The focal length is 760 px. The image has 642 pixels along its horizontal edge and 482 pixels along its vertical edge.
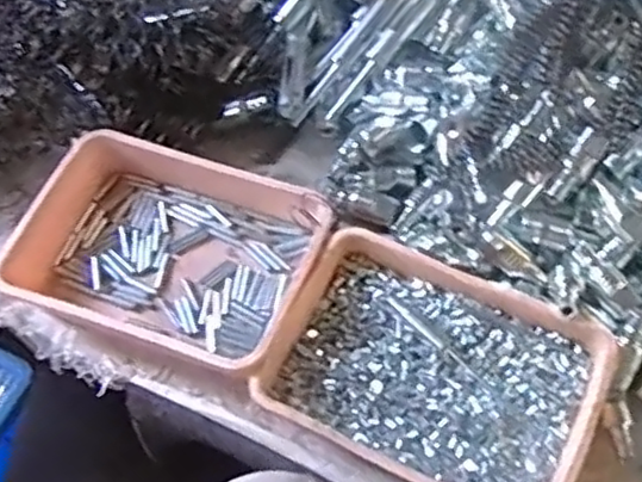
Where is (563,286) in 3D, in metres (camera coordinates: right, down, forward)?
(0.154, 0.029, 0.470)

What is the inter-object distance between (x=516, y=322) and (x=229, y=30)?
1.062 ft

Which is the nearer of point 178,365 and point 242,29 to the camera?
point 178,365

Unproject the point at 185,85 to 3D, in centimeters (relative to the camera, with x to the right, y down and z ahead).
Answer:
(-10.0, -11.6, 59.2)

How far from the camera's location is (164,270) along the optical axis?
21.79 inches

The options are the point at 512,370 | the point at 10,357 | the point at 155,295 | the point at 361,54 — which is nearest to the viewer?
the point at 512,370

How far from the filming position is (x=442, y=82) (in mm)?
580

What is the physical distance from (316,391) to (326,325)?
48 millimetres

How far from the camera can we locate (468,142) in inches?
20.52

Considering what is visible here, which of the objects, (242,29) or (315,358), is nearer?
(315,358)

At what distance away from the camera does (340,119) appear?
60.3 centimetres

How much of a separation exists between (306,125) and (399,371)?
215mm

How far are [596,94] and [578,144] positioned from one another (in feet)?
0.113

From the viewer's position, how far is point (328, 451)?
1.558ft

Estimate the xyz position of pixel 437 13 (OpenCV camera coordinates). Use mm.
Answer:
(91, -175, 598)

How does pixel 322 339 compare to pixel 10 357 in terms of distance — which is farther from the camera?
pixel 10 357

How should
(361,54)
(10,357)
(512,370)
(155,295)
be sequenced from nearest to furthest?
1. (512,370)
2. (155,295)
3. (361,54)
4. (10,357)

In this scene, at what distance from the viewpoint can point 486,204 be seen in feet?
1.669

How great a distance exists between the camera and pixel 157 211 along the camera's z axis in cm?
58.0

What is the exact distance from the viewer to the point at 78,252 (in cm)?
57.3

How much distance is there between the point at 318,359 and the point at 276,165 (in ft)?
0.560

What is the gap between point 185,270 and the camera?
55.2 centimetres

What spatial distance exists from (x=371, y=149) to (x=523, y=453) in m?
0.246
